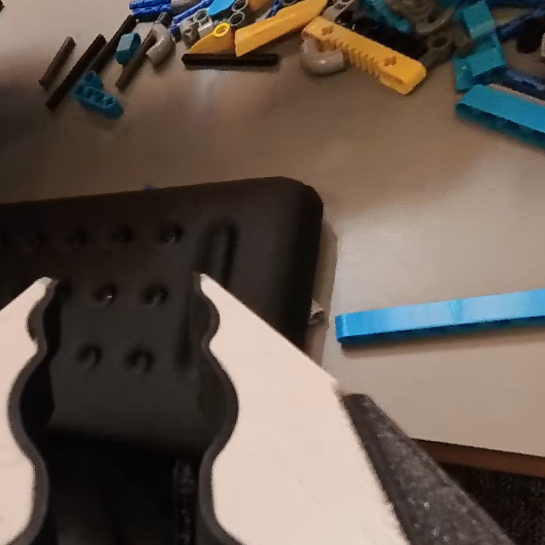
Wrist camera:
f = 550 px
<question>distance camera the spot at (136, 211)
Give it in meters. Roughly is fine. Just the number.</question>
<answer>0.21</answer>
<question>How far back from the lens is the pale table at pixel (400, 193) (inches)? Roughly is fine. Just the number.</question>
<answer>8</answer>
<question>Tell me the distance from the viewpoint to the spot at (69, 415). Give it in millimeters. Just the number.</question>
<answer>179</answer>
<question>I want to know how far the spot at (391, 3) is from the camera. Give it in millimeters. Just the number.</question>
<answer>237</answer>
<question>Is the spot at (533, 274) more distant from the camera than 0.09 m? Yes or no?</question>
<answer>yes</answer>
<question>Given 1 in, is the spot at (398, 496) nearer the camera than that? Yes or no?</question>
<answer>no</answer>
